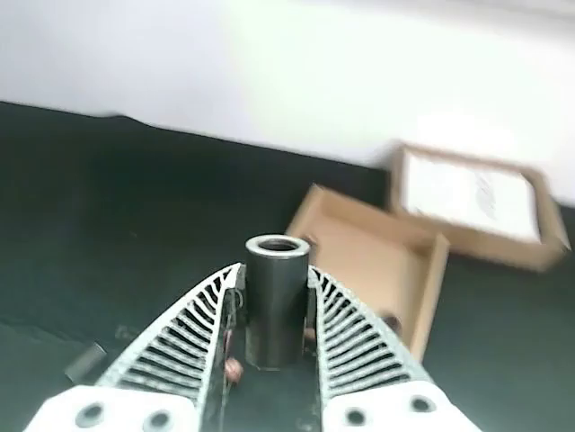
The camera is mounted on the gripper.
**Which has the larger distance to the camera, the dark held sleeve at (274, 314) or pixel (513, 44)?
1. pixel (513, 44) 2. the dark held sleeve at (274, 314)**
1

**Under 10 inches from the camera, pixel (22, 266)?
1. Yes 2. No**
2

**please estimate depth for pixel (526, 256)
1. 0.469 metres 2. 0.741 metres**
1

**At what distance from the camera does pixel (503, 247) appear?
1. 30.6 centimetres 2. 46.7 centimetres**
2

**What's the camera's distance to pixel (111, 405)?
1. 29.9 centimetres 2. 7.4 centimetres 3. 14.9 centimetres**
2

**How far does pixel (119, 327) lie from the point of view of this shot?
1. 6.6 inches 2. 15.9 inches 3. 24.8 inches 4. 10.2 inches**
2

